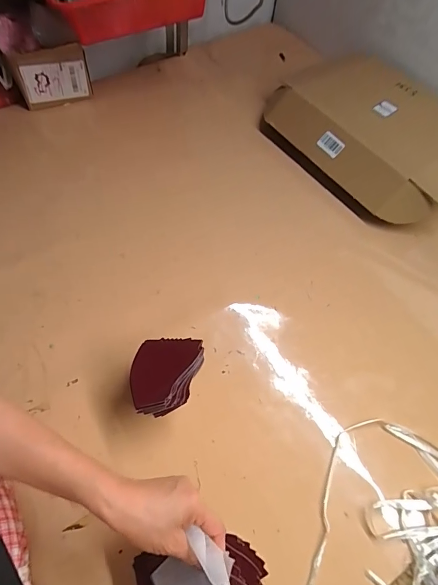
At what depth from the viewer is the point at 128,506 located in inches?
12.72

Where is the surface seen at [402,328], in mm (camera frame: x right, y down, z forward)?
(303, 60, 599)

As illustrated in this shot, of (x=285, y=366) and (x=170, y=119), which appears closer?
(x=285, y=366)

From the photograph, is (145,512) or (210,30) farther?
(210,30)

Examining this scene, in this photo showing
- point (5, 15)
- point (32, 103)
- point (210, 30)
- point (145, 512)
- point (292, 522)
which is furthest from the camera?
point (210, 30)

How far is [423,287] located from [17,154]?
863mm

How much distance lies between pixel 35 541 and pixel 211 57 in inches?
43.36

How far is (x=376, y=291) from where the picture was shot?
0.626 meters

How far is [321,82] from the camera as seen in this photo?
2.667ft

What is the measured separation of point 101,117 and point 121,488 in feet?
2.544

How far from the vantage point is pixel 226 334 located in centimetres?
55.8

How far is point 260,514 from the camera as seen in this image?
0.441m

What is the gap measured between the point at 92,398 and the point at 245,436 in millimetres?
217

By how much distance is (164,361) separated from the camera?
0.446 m

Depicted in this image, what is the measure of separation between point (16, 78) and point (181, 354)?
2.351 feet

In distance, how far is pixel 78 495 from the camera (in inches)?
12.62

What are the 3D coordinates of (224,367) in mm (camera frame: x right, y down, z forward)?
(8, 113, 531)

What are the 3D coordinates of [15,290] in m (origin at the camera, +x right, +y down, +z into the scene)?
(-0.322, -0.003, 0.552)

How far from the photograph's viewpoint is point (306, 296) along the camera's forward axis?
60.2cm

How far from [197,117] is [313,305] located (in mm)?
547

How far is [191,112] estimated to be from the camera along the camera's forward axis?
2.809 feet

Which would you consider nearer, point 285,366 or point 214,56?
point 285,366

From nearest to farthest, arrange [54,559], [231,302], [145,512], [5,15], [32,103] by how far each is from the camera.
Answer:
[145,512]
[54,559]
[231,302]
[5,15]
[32,103]
